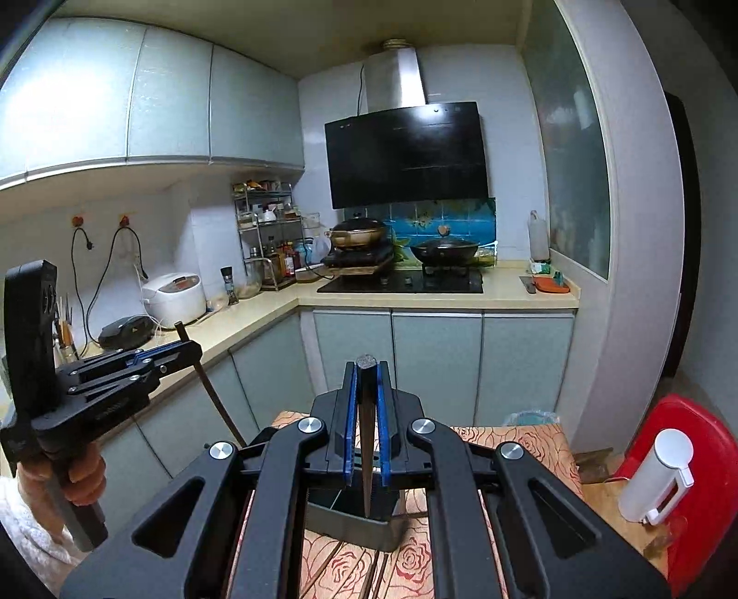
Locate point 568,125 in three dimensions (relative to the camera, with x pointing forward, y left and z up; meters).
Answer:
(0.713, -0.771, 0.675)

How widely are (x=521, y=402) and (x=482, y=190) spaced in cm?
101.8

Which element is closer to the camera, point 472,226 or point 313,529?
point 313,529

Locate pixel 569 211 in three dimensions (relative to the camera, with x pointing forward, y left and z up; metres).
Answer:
(0.923, -0.851, 0.383)

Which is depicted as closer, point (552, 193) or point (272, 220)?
point (552, 193)

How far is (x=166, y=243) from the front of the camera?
3.931 ft

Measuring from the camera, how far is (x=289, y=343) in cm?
123.9

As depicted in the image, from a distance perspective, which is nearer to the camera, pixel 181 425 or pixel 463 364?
pixel 181 425

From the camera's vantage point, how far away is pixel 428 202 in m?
1.471

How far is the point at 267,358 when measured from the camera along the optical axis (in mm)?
1092

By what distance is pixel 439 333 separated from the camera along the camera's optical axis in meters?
1.092

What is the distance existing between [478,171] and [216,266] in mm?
1377

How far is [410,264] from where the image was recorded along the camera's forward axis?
1.598 meters

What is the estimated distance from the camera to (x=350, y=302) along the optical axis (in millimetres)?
1187

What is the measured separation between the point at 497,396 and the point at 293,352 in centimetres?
93.6

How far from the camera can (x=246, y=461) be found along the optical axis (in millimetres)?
68

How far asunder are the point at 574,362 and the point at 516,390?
283mm
